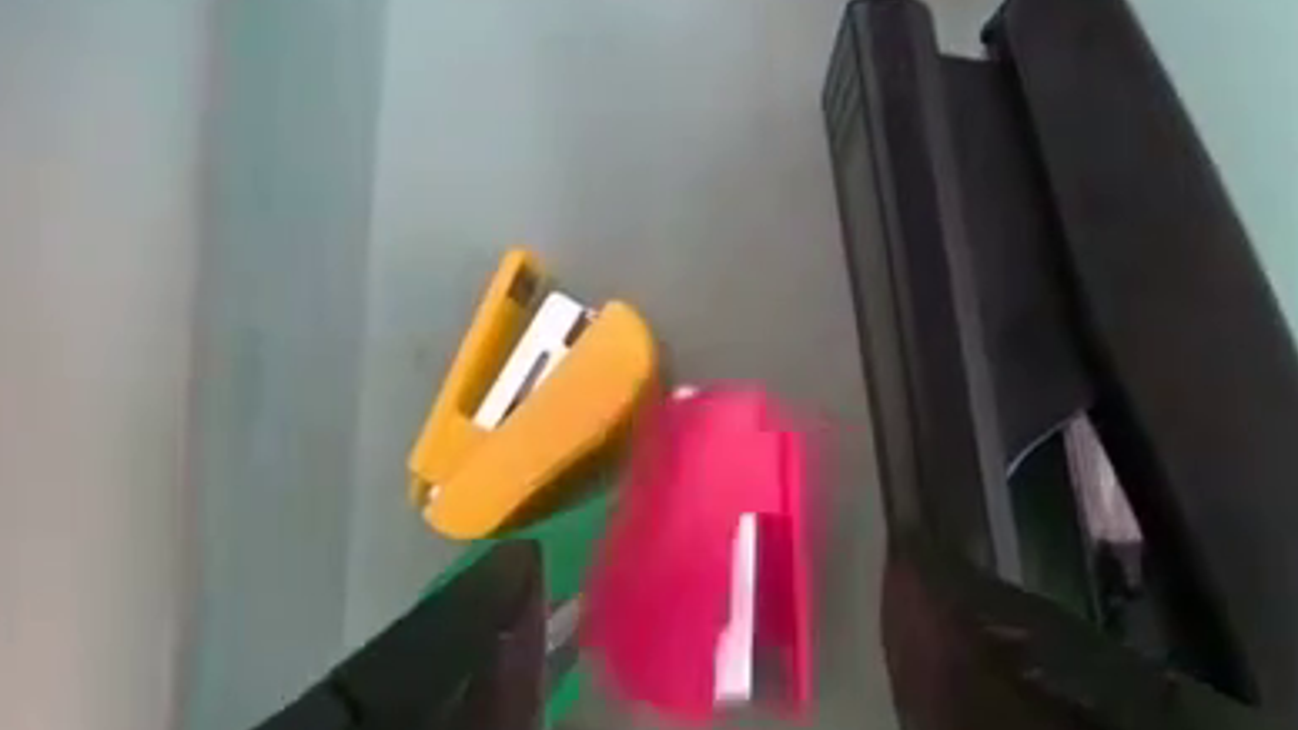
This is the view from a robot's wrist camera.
The true length of the pink staple remover, not its pixel size, is 4cm.
The real-world width of the pink staple remover is close to 3cm.
The camera sees the pink staple remover at a depth of 13cm.
